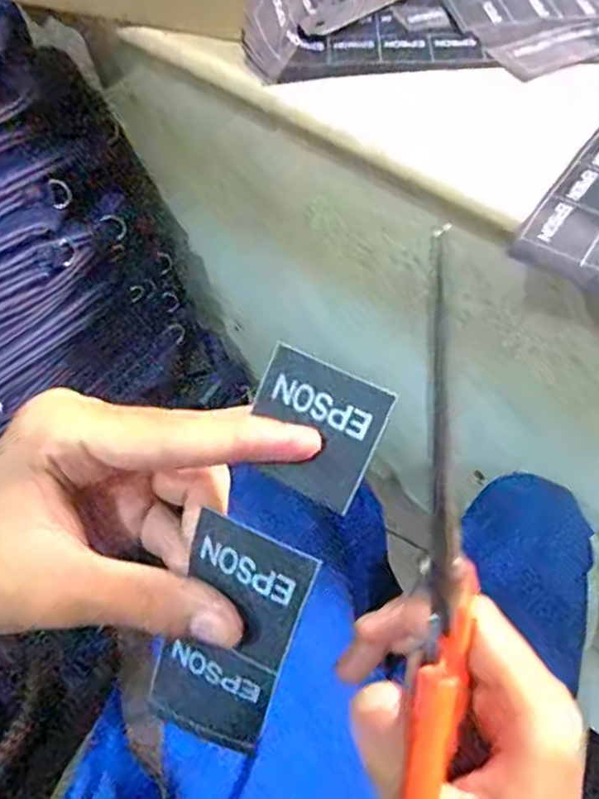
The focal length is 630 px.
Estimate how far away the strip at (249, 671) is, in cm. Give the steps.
Edges: (262, 533), (192, 733)
Actual size ≈ 6.5 cm
Size in the image = √((262 − 192)² + (733 − 533)²) = 212 px
Depth = focal length × actual size ÷ size in the image = 630 × 6.5 ÷ 212 = 19.3 cm
